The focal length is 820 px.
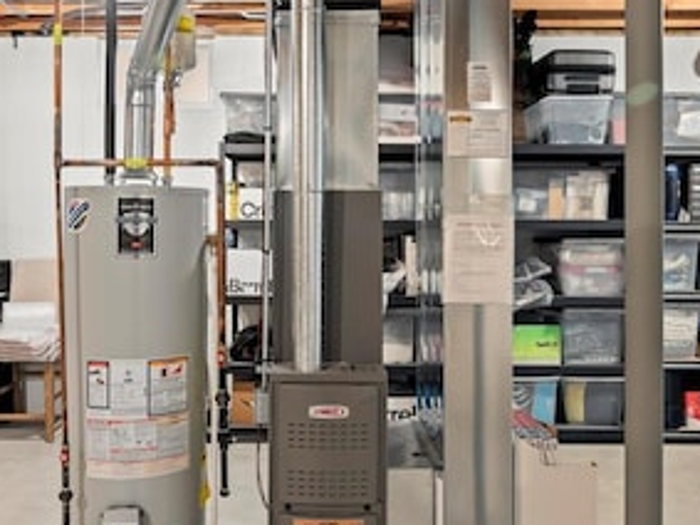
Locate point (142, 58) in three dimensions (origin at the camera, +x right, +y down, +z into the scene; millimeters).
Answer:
(-730, -714, 2810)

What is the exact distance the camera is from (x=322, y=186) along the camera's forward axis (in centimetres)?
256

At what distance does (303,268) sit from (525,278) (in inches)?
109

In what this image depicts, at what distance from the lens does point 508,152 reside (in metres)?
2.58

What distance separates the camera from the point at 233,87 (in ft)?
18.8

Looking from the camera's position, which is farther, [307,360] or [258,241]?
[258,241]

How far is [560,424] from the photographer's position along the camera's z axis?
517 cm

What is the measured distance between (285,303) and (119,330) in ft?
1.88

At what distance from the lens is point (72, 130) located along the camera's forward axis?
560 cm

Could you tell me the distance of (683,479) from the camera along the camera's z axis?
4.45 metres

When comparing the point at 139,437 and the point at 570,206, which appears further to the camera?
the point at 570,206

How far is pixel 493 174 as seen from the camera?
259 cm

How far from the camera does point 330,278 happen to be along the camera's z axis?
2.76 metres

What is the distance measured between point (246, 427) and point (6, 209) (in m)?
2.32

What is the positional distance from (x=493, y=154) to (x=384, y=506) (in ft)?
3.74

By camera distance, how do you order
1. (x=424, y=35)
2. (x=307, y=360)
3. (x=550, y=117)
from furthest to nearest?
(x=550, y=117) → (x=424, y=35) → (x=307, y=360)

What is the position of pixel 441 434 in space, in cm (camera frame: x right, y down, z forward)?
(30, 58, 277)

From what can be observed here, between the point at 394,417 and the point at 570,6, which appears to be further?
the point at 570,6

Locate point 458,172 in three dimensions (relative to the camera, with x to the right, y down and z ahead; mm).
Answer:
(338, -285, 2597)

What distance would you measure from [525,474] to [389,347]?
2.29m

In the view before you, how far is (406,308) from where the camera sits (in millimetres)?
4993

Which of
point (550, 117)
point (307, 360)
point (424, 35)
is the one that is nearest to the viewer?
point (307, 360)

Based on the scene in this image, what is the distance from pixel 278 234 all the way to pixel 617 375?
2.95 meters
